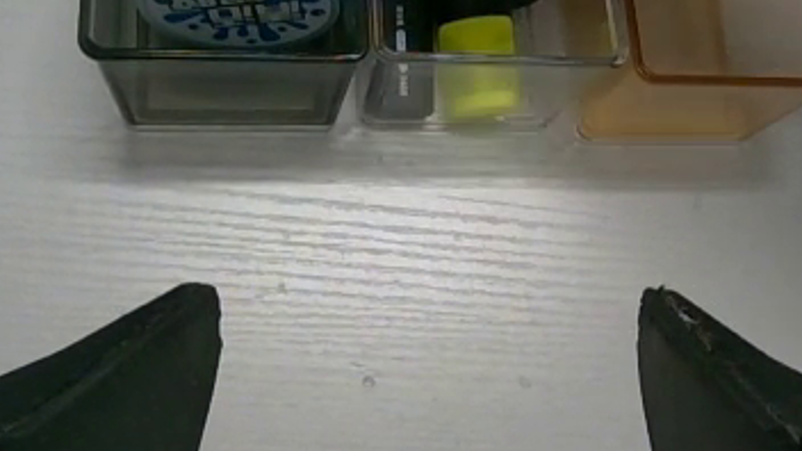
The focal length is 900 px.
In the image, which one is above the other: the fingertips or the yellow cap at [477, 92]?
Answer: the yellow cap at [477, 92]
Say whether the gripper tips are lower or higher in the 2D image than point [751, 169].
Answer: lower
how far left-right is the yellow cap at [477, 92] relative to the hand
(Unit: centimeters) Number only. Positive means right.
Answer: 1.1
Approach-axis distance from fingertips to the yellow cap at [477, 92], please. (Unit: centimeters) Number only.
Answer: 14.2
